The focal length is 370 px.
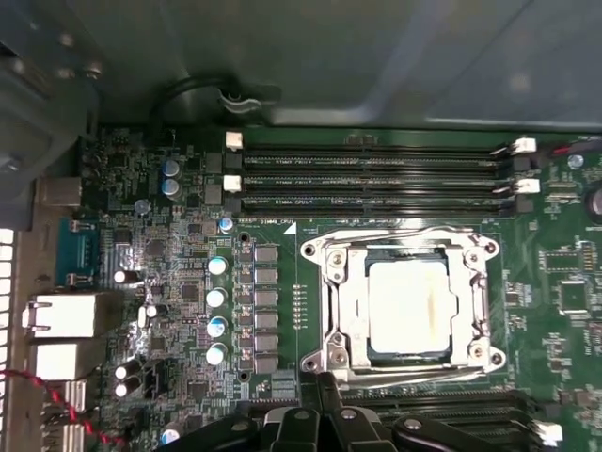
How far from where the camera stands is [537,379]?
18.7cm

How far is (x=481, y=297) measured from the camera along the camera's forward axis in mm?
184

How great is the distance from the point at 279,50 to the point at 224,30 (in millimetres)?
21

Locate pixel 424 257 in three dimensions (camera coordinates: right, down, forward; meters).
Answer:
(0.061, 0.013, 0.184)

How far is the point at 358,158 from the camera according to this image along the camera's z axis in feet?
0.626

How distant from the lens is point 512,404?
0.591ft

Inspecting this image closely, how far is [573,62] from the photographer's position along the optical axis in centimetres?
13.7

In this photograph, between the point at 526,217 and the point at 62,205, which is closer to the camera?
the point at 62,205

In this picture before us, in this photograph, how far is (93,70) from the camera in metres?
0.132

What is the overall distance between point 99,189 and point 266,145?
0.270 ft

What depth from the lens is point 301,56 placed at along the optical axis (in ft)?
0.453

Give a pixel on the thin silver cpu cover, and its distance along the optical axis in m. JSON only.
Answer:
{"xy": [350, 301], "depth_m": 0.178}

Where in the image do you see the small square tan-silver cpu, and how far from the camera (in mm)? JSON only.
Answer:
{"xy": [409, 303], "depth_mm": 178}

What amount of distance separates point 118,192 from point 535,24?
7.18 inches

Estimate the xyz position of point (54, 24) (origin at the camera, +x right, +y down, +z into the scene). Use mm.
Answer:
(-73, -61, 109)

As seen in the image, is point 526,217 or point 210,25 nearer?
point 210,25

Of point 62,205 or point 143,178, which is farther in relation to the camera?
point 143,178

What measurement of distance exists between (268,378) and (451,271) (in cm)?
10.3

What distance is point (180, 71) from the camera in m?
0.143
